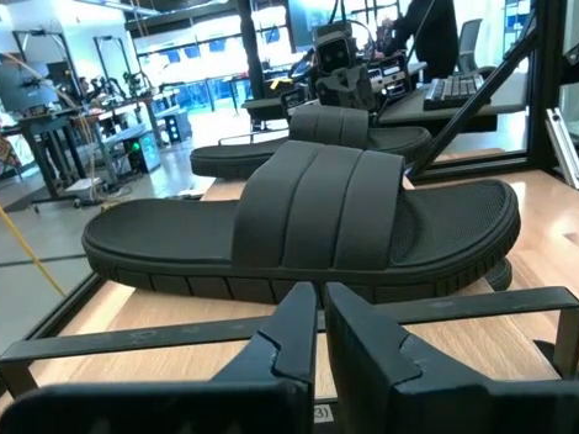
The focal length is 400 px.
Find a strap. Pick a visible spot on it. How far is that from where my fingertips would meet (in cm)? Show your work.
Where the fingertips would meet: pixel (318, 296), depth ≈ 11.0 cm
Strap: pixel (332, 125), depth ≈ 37.5 cm
Forward = object depth − fingertip depth = 37.5 − 11.0 = 26.5 cm
Right of the fingertips ≈ 3.7 cm
Down from the fingertips ≈ -11.4 cm
Total distance = √(forward² + right² + down²) = √(26.5² + 3.7² + (-11.4)²) = 29.1 cm
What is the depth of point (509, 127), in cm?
96.5
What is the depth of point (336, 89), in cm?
51.5
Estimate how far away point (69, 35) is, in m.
4.666
